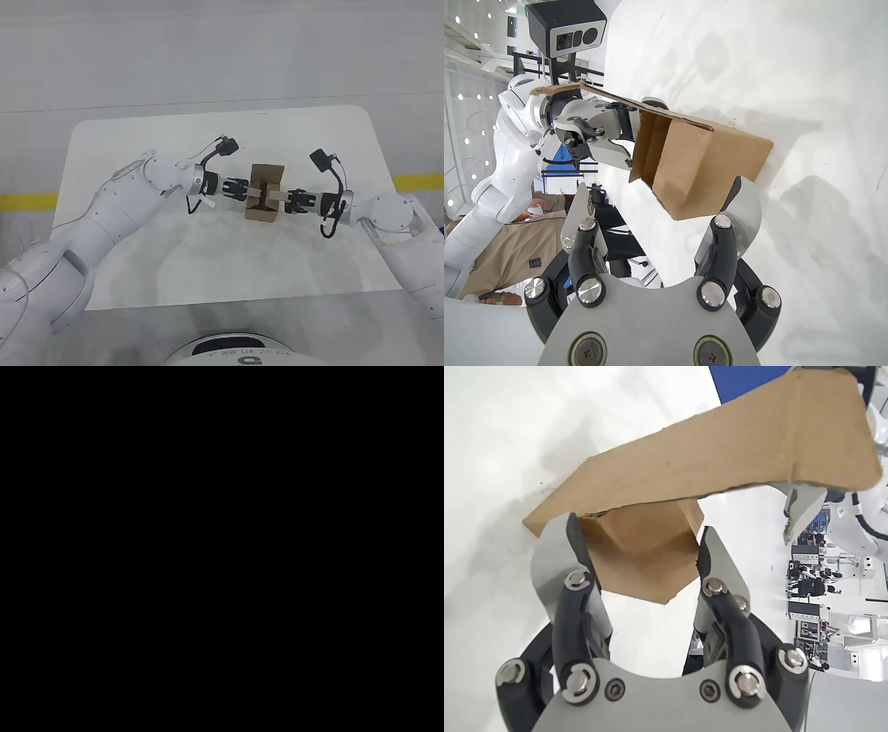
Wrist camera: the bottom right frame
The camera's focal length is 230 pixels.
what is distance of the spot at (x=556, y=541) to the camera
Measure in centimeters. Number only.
9.8
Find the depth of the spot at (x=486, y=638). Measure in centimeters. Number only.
13.1
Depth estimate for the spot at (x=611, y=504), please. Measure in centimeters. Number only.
11.5
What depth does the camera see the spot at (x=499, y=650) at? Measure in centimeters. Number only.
13.8
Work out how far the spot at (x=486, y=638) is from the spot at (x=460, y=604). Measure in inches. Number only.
1.0
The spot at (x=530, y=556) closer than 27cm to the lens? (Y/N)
Y
